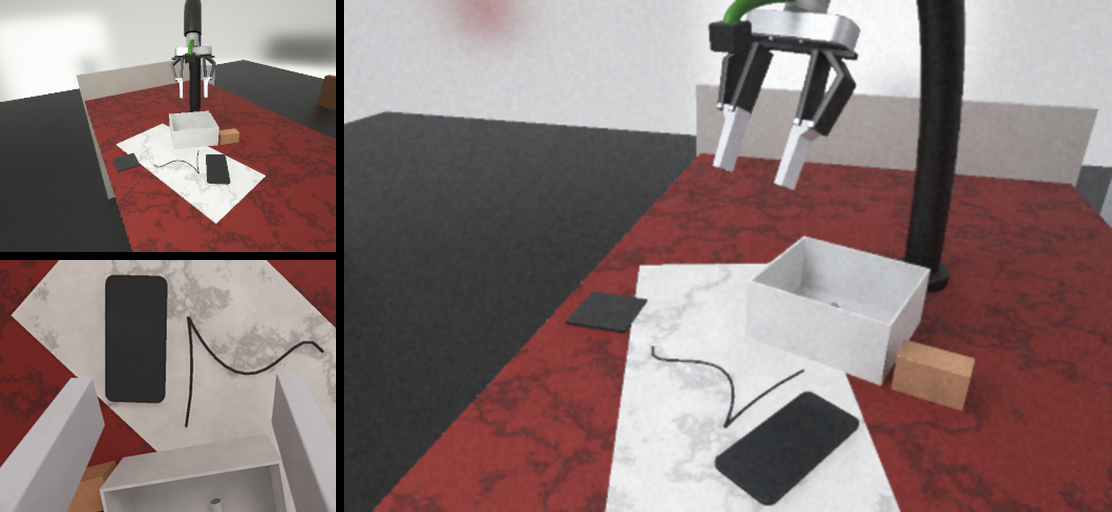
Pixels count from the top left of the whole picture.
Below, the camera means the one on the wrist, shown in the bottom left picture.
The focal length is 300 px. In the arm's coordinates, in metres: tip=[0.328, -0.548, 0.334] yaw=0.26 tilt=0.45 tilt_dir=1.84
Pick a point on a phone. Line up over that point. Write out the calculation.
Phone: at (136, 338)
Spot straight below the gripper: (203, 358)
Error right in the picture ≈ -0.083 m
Error up in the picture ≈ 0.028 m
Picture right, in the arm's axes = (cos(yaw), sin(yaw)) = (cos(0.26), sin(0.26)) = (0.966, 0.257)
Picture up, in the arm's axes = (-sin(yaw), cos(yaw)) = (-0.257, 0.966)
Move = error right · picture right + error up · picture up = -0.083 · (0.966, 0.257) + 0.028 · (-0.257, 0.966) = (-0.087, 0.006) m
New position = tip + move = (0.328, -0.548) + (-0.087, 0.006) = (0.241, -0.542) m
Distance to move = √((-0.087)² + 0.006²) = 0.087 m
Already lined up (within 0.02 m)? 0.087 ≥ 0.02, so no
